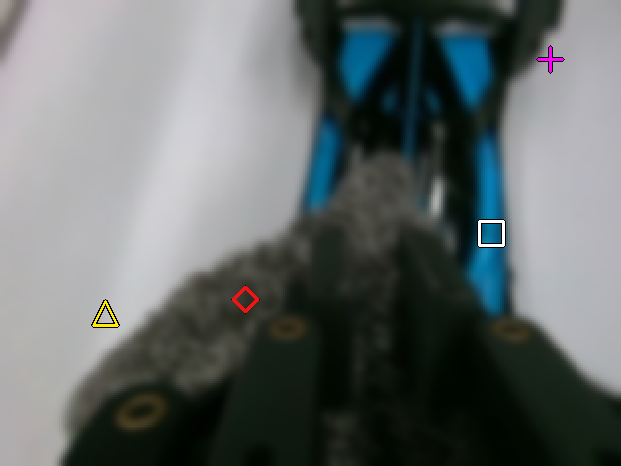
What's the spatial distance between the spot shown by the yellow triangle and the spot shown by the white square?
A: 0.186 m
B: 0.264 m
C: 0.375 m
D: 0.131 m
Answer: D
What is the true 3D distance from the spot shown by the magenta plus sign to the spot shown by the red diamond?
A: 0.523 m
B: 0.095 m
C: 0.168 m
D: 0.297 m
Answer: C
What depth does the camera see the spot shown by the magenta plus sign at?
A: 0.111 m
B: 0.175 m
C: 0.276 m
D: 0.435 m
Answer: B
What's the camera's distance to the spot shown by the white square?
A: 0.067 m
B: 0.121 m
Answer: B
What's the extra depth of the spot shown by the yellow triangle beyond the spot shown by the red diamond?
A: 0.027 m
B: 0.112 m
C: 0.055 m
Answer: C
